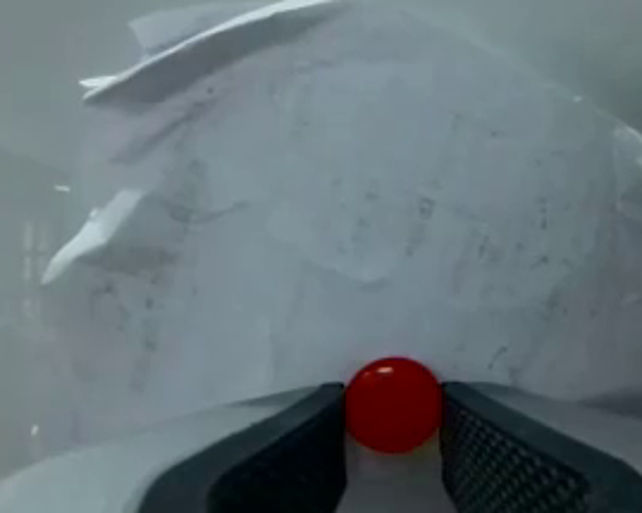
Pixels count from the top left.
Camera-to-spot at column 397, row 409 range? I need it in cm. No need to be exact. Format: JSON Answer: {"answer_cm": 10}
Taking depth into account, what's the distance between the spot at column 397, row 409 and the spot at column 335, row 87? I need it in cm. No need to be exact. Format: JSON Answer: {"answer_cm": 10}
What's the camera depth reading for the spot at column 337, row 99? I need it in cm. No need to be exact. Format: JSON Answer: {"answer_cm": 11}
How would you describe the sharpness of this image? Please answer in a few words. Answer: Rather soft and slightly blurry.
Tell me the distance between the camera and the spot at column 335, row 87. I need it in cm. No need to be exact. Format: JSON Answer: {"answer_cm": 11}
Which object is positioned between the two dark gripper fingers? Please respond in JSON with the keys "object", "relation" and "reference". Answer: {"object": "round red object", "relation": "between", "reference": "two dark gripper fingers"}
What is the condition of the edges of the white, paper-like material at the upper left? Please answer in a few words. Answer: Torn and curling up.
